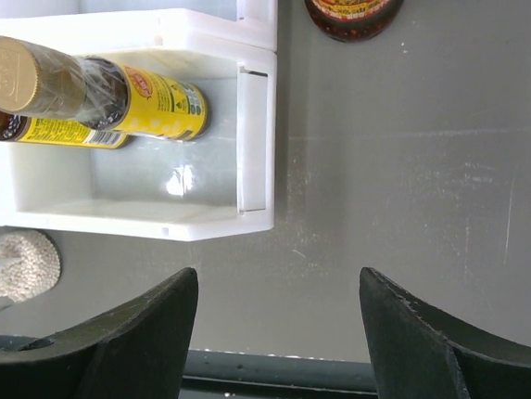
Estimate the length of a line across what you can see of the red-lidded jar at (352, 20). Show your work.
Real span ≈ 5.0 cm
Endpoints: (313, 20), (391, 20)
Span in pixels = 391 − 313 = 78 px
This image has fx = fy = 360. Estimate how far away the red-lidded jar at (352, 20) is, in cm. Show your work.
Distance = focal length × real span / span in pixels = 360 × 5.0 / 78 = 23.1 cm
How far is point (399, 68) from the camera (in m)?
0.251
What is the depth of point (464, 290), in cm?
26.9
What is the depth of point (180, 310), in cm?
12.0
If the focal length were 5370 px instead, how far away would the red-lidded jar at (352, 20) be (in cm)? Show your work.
Distance = focal length × real span / span in pixels = 5370 × 5.0 / 78 = 344.2 cm
